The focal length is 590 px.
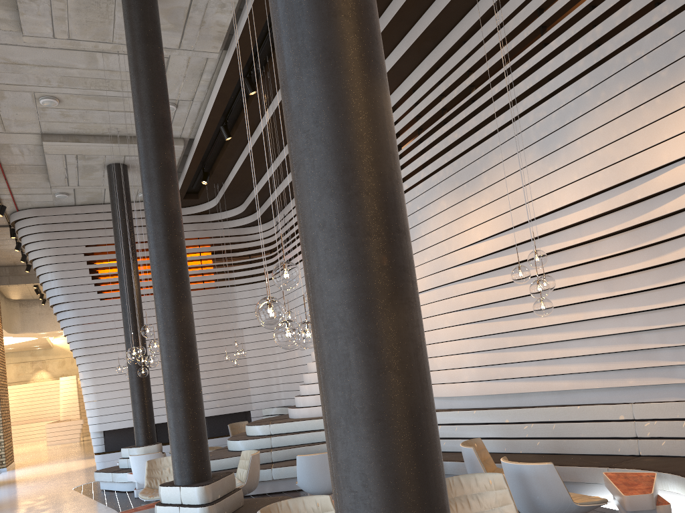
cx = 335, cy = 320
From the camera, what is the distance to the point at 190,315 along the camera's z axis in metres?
6.02

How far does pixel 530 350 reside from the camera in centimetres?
662

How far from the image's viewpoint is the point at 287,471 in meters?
8.28

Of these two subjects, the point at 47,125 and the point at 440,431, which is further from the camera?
the point at 47,125

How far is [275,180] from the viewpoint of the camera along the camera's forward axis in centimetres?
1200

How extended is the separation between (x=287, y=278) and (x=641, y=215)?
333 centimetres

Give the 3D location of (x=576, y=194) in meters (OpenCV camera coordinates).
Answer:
(2.21, -1.15, 5.41)

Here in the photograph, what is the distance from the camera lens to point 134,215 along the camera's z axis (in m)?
13.9

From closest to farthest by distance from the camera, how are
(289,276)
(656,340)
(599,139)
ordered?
1. (289,276)
2. (599,139)
3. (656,340)

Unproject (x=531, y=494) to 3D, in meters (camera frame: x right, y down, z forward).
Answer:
(1.47, 1.31, 4.42)

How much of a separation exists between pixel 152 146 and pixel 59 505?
6662 mm

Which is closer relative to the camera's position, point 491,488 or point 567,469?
point 491,488

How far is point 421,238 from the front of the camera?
7897mm

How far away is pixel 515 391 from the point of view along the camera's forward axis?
22.6ft

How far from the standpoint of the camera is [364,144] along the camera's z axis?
187 cm

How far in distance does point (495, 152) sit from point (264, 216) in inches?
326

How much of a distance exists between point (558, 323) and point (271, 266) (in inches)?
347

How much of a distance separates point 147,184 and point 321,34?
180 inches

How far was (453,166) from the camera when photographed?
23.3 feet

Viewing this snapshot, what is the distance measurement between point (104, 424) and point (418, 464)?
43.8 feet

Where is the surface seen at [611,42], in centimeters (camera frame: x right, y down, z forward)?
(231, -232, 493)

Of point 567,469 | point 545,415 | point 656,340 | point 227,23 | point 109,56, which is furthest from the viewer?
point 109,56

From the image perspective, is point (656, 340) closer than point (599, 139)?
No
